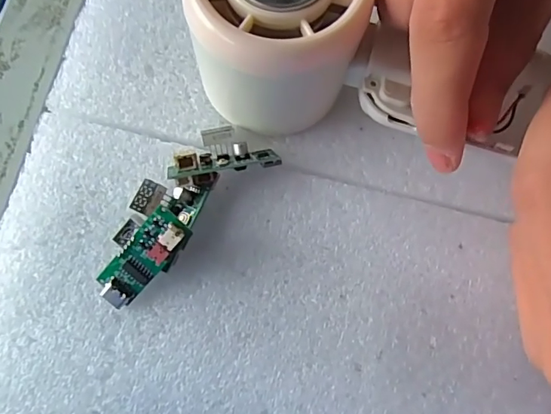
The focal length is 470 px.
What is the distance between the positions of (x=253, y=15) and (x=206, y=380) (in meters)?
0.115

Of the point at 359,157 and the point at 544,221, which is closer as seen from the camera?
the point at 544,221

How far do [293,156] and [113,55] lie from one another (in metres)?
0.081

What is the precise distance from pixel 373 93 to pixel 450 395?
101 millimetres

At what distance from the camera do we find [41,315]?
16.2 centimetres

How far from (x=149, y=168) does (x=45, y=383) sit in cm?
8.2

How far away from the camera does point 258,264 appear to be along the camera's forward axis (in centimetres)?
16.5

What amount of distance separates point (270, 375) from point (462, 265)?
7.6cm

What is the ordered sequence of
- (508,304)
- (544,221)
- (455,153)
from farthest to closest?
(508,304) → (455,153) → (544,221)

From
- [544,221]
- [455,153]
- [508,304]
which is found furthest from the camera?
[508,304]

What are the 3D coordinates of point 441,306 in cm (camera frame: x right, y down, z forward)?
(5.7, 3.4, 16.1)

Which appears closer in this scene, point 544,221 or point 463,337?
point 544,221

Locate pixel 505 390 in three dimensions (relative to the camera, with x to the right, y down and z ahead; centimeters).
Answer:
(7.6, 6.0, 15.4)

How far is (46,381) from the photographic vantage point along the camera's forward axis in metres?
0.158

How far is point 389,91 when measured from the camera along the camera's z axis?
14.6cm

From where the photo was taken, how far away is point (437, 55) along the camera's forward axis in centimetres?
12.0

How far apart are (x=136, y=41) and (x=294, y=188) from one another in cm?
8.6

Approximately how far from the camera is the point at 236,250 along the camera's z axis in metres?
0.167

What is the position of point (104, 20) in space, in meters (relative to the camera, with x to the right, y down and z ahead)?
(-0.068, -0.074, 0.186)

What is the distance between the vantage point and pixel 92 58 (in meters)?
0.182

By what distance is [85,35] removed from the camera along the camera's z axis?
0.185 m

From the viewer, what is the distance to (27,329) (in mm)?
161

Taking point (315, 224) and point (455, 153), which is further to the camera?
point (315, 224)
